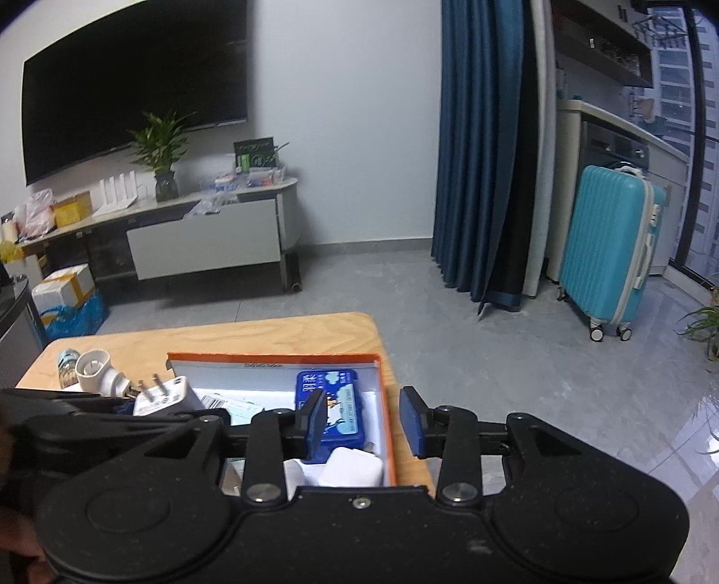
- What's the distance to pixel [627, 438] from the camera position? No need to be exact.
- ~643mm
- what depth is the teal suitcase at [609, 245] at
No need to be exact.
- ~886mm
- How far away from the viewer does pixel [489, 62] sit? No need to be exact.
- ~831mm
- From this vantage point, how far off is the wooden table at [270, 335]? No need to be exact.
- ~429mm
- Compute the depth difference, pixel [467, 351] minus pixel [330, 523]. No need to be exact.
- ~963mm
